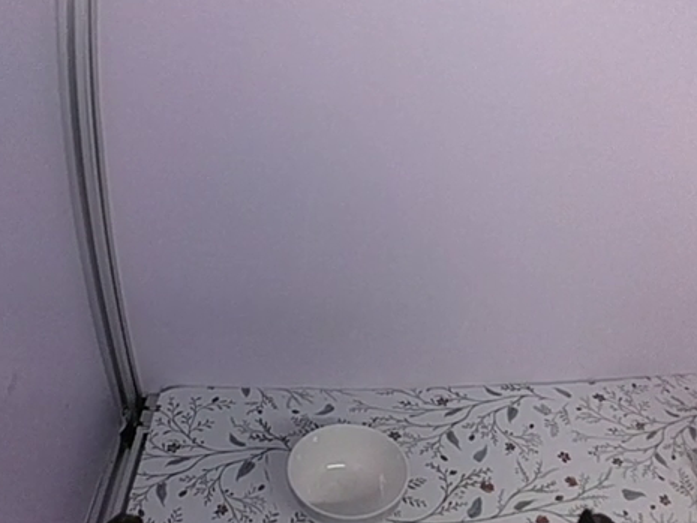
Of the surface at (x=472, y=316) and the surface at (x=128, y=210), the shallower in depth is the surface at (x=128, y=210).
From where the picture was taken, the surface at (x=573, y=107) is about 49.9 cm away.
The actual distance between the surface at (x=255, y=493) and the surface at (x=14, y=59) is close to 46.8 cm.
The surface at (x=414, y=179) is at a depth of 52.7 cm.
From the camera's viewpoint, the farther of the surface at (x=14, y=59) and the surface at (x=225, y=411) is the surface at (x=225, y=411).
